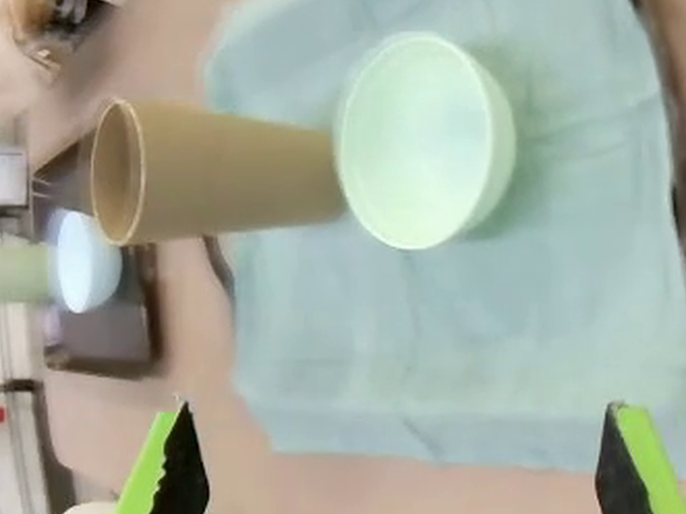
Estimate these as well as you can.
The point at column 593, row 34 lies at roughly 13.9 inches from the camera.
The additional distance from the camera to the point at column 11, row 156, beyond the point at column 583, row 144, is 148.0 inches.
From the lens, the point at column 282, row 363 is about 22.4 inches away.
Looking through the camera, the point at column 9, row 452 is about 160.7 inches away.
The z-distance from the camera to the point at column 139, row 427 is 33.4 inches.
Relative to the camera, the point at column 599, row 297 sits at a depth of 14.2 inches.
